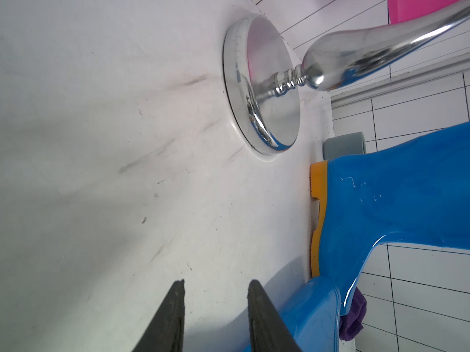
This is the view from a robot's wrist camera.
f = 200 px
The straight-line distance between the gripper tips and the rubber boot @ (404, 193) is 32.7 centimeters.
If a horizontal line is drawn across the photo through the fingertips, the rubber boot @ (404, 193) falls above it.
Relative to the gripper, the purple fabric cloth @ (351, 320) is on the right.
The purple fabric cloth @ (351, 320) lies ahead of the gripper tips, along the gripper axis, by 14.4 centimeters.
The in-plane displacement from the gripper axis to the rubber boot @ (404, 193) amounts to 27.3 centimeters to the right and 5.6 centimeters down.
